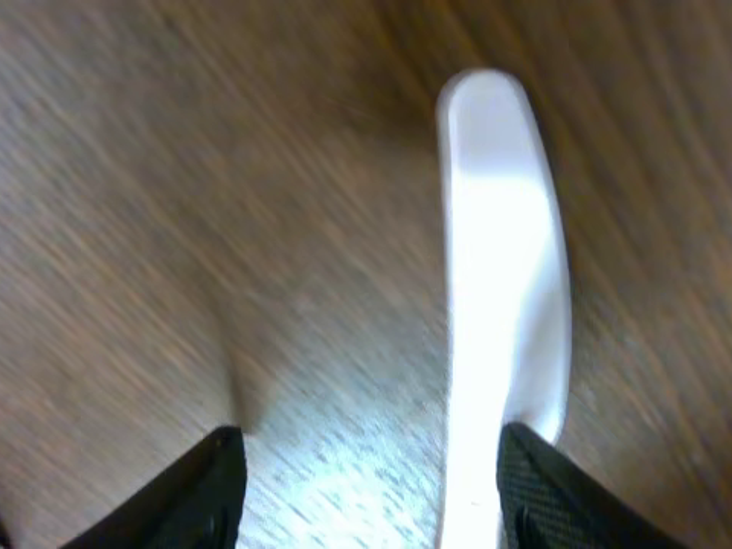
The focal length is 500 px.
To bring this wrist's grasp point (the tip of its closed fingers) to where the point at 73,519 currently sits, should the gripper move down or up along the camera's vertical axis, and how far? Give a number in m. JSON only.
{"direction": "down", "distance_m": 0.022}

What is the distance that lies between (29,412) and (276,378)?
0.172 feet

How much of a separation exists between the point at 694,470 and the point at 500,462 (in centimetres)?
4.5

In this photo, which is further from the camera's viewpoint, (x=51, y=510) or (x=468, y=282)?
(x=51, y=510)

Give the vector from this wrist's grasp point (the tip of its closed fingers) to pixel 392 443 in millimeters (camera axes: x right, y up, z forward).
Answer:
(4, -1, 6)

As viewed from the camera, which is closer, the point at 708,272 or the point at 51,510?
the point at 708,272

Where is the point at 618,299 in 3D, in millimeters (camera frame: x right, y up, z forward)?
(45, -4, 87)

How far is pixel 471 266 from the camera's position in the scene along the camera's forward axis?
0.08 m

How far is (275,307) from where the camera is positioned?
0.09 metres

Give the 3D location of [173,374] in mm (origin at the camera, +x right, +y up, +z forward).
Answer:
(-37, -19, 97)

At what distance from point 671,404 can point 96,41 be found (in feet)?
0.39

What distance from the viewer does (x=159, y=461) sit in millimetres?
106

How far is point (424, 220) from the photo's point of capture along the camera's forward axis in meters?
0.08

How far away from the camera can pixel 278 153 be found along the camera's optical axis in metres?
0.08

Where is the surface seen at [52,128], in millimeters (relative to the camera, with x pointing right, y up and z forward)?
(-49, 23, 79)

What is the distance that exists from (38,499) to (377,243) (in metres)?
0.10

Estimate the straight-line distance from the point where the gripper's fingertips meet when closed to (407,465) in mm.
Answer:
13

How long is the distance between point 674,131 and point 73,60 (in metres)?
0.09

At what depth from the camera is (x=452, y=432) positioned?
9.9 centimetres

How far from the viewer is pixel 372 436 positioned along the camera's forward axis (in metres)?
0.10

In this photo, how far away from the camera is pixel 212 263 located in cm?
8.7

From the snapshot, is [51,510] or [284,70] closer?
[284,70]

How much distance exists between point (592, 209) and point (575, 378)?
0.110 ft

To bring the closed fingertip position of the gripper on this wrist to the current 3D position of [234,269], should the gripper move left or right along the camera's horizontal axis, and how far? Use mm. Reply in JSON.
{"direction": "left", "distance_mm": 24}

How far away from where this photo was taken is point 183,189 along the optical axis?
0.268 ft
